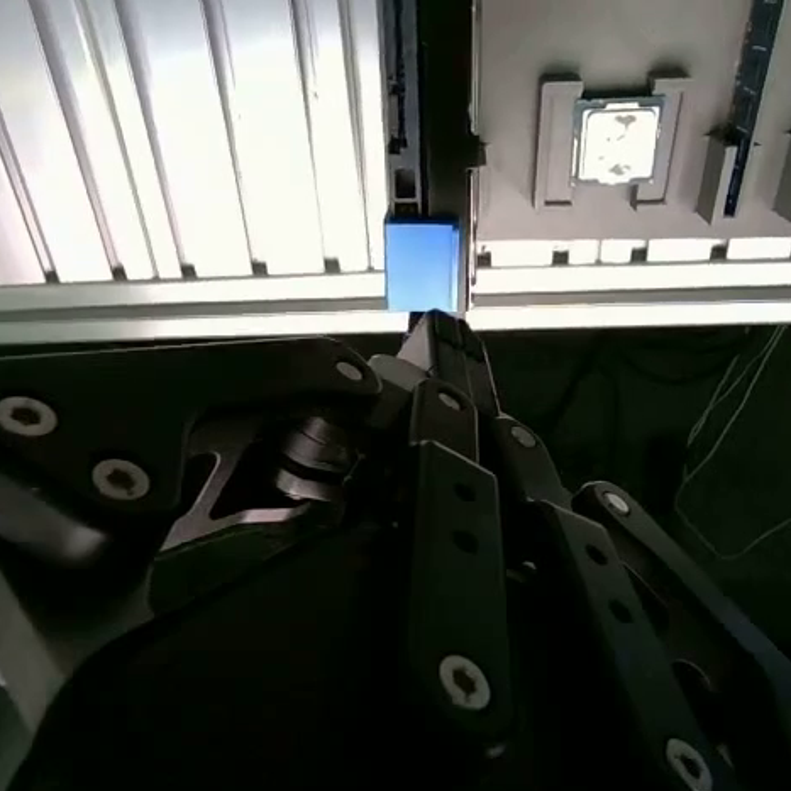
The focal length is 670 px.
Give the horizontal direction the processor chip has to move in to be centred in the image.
left
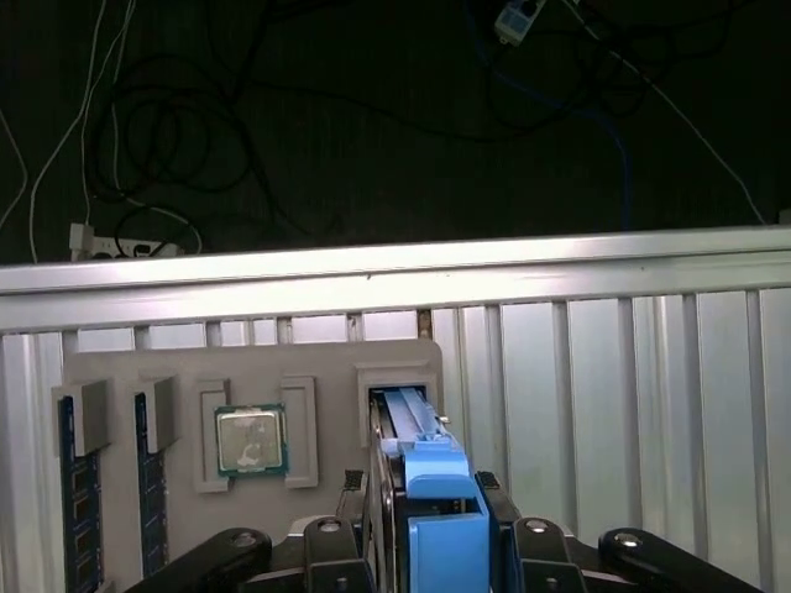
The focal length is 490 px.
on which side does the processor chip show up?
left
